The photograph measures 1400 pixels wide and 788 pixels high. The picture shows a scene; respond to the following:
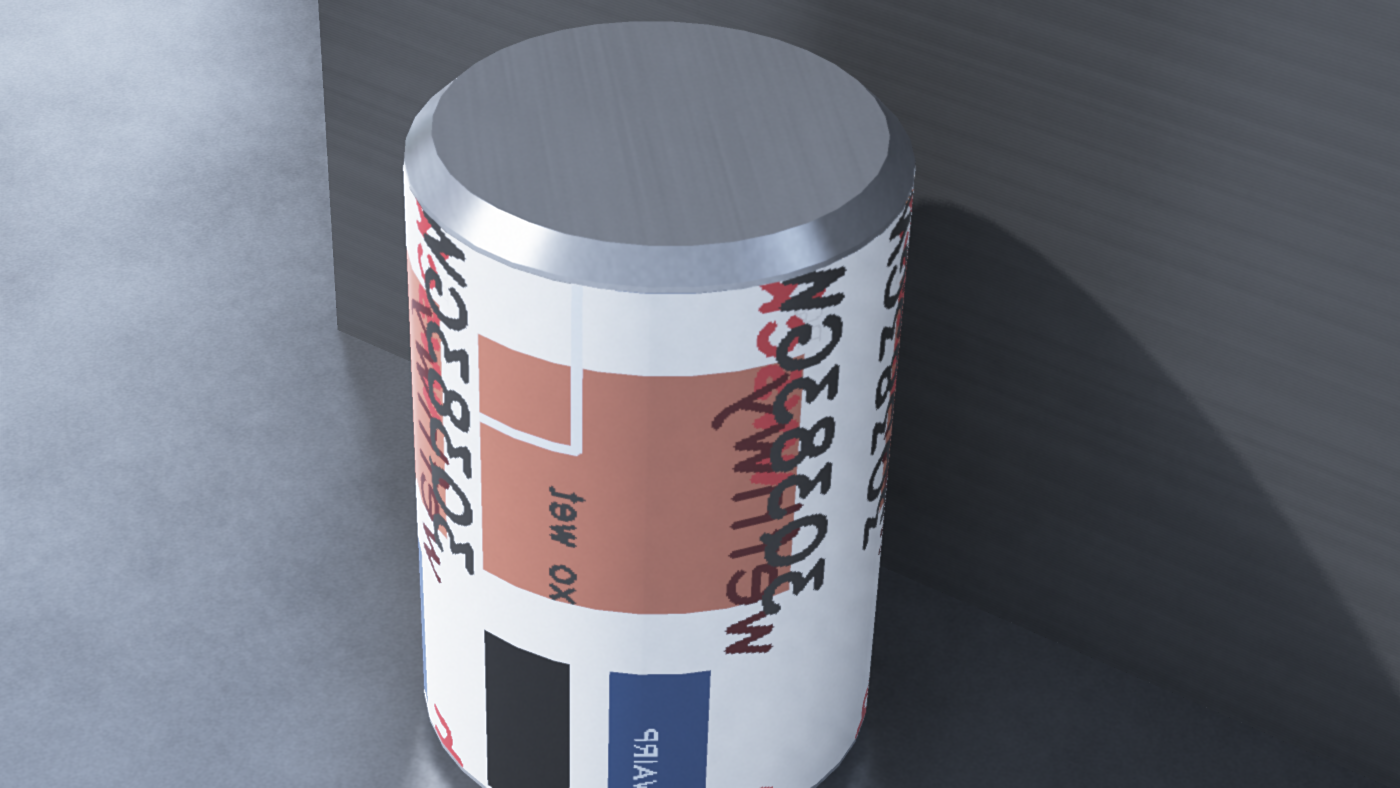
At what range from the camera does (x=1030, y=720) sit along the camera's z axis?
0.435 meters

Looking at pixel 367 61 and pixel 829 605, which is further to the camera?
pixel 367 61

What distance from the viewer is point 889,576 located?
465 millimetres

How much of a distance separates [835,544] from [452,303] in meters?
0.069

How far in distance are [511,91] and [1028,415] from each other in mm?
108

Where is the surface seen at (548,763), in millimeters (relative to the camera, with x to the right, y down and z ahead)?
(-23, 57, 399)

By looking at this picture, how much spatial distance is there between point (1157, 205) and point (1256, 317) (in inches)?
0.90

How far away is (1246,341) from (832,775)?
9.7cm

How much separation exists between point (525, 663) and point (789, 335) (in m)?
0.071

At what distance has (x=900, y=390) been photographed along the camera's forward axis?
445mm

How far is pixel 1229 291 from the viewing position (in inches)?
15.62

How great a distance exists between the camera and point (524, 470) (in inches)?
14.51

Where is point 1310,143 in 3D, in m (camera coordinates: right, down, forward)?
(0.089, -0.036, 0.377)

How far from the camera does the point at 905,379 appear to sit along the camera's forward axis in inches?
17.44

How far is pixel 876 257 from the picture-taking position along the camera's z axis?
36.1cm

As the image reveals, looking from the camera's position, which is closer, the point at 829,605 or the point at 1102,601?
the point at 829,605

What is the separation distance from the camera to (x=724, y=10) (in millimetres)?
428

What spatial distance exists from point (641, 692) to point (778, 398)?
0.054m

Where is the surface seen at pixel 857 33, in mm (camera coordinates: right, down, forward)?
(25, -58, 414)

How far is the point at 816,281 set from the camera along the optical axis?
353mm

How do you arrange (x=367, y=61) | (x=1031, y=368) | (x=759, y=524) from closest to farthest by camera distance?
(x=759, y=524)
(x=1031, y=368)
(x=367, y=61)

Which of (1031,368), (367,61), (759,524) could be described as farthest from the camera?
(367,61)

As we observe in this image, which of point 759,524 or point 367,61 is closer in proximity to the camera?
point 759,524
